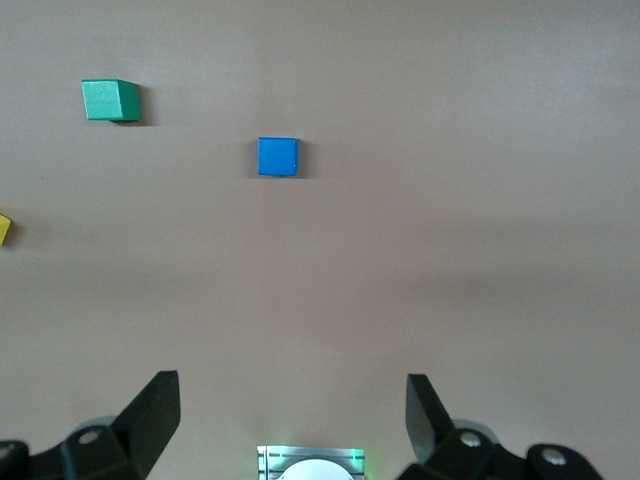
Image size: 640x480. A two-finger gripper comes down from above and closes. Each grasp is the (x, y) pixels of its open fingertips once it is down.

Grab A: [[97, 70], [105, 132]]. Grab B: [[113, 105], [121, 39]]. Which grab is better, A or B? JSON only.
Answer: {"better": "A", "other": "finger_hits_object"}

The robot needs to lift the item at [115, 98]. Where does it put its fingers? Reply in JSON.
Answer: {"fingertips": [[111, 133], [120, 69]]}

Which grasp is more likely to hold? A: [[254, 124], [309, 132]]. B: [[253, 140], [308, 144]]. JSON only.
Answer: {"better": "B", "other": "slips"}

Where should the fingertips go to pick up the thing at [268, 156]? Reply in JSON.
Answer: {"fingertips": [[255, 154], [306, 157]]}

